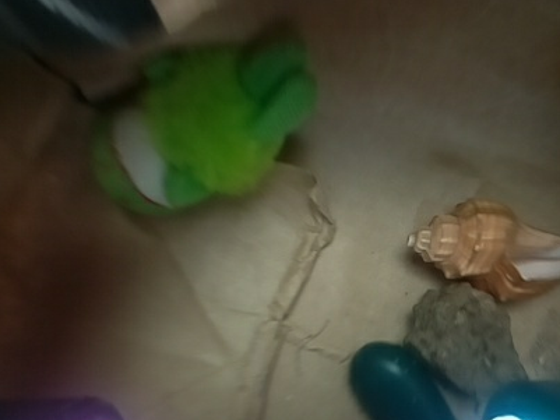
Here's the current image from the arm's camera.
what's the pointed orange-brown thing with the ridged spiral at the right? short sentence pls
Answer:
It's a spiral seashell.
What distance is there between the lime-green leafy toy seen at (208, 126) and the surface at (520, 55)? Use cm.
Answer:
9.2
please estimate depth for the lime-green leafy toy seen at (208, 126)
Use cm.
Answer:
13.3
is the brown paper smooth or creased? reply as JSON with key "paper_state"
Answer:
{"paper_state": "creased"}
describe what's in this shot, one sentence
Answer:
A blurry wrist-camera view of a fuzzy green toy, a spiral seashell and a rough grey rock on brown paper, with shiny teal shapes along the bottom edge.
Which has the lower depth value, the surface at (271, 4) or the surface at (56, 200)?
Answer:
surface at (271, 4)
